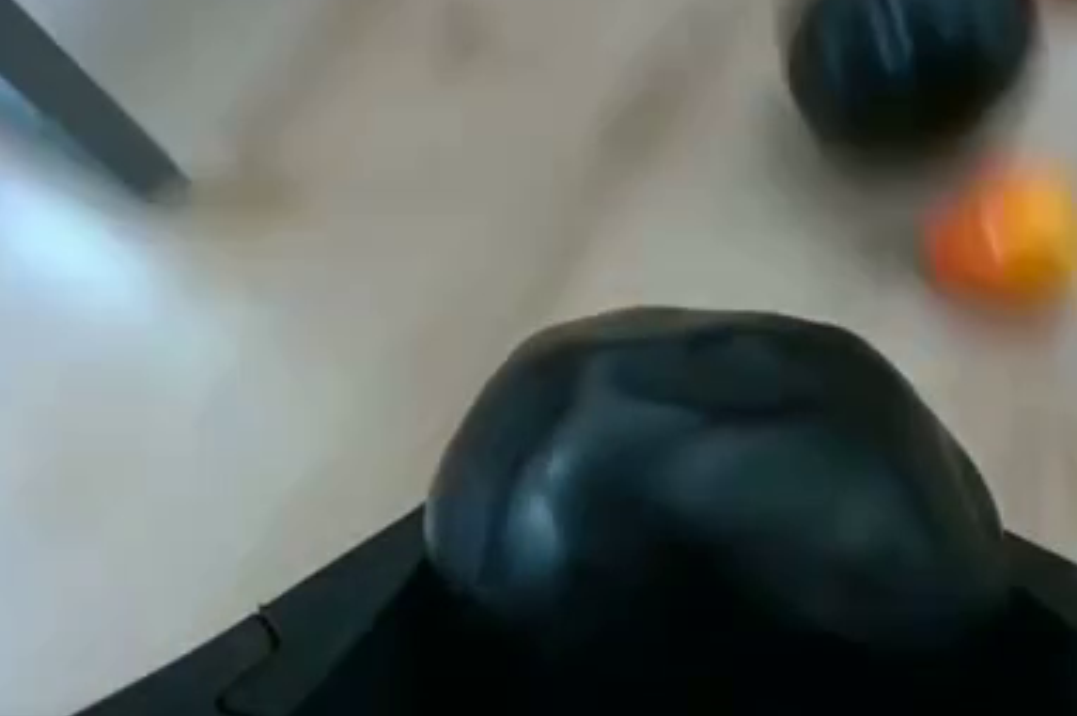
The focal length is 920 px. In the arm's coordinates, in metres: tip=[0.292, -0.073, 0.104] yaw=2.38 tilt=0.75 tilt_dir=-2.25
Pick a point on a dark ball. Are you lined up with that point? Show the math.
Dark ball: at (703, 582)
Going straight down, the gripper lands at: (690, 540)
Offset right in the image: about 0.001 m
Offset up in the image: about -0.011 m
Image right, in the arm's axes = (cos(yaw), sin(yaw)) = (cos(2.38), sin(2.38)) = (-0.724, 0.690)
Image up, in the arm's axes = (-sin(yaw), cos(yaw)) = (-0.690, -0.724)
Move = offset right * image right + offset up * image up = 0.001 * (-0.724, 0.690) + (-0.011) * (-0.690, -0.724) = (0.007, 0.009) m
New position = tip + move = (0.292, -0.073) + (0.007, 0.009) = (0.299, -0.064) m
Length of the move = sqrt(0.007^2 + 0.009^2) = 0.011 m
Lined up (within 0.02 m)? 0.011 < 0.02, so yes
